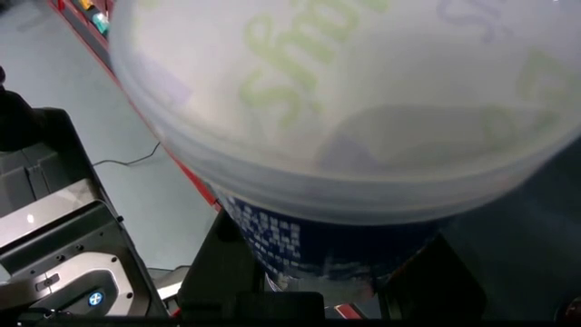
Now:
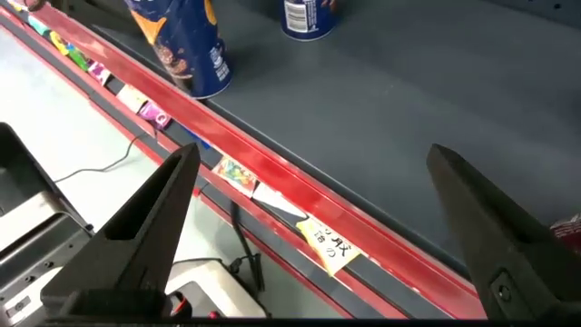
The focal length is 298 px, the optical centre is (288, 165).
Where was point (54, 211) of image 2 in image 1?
[94, 198]
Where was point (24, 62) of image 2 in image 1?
[77, 53]
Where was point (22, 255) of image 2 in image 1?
[58, 235]
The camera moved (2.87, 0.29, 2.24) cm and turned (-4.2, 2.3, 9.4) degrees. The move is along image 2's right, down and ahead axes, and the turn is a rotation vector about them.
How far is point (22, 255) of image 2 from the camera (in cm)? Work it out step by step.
In image 1: (58, 235)
Lens distortion: small
Corrected for the turn = (58, 235) rotated by (4.2, -2.3, -9.4) degrees = (56, 252)
Disparity in x = 56 - 22 = 34 px
Pixels from centre = 56 - 288 = -232 px
Depth = (focal length * move right - pixels from centre * move ahead) / disparity = (298 * 2.87 - (-232) * 2.24) / 34 = (855.26 - (-519.68)) / 34 = 1374.94 / 34 = 40.4 cm
